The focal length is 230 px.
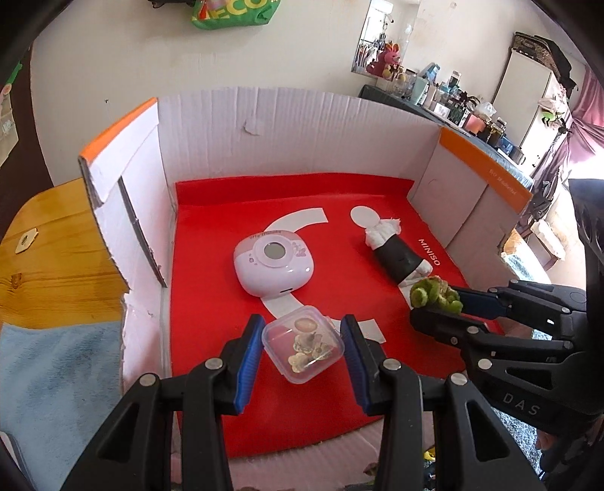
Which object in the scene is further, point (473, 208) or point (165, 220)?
point (473, 208)

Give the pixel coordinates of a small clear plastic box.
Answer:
[303, 348]

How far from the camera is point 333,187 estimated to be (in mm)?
227

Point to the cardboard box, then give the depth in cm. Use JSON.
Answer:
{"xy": [287, 124], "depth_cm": 16.8}

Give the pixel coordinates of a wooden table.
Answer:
(45, 257)

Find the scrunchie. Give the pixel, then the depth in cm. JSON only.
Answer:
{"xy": [434, 292], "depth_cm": 13.1}

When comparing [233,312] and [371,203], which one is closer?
[233,312]

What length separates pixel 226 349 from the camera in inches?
3.52

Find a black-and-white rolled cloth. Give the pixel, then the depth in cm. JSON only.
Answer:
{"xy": [396, 253], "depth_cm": 17.6}

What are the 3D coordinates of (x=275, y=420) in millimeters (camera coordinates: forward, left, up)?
(101, 15, -83)

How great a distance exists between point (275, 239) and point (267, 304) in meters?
0.043

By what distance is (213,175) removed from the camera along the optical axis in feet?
0.590

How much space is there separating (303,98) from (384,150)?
10.0 centimetres

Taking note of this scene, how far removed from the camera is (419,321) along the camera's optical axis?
0.132 metres

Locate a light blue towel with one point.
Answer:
(57, 381)

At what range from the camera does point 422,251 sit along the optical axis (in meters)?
0.207

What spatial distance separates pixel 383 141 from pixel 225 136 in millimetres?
149

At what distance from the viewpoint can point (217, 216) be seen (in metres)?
0.191

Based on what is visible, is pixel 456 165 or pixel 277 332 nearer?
pixel 277 332

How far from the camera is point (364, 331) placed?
0.146m

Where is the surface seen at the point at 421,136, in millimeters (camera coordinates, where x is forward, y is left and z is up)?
(198, -126, 134)

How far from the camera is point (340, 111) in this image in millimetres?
170

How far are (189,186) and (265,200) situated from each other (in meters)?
0.074
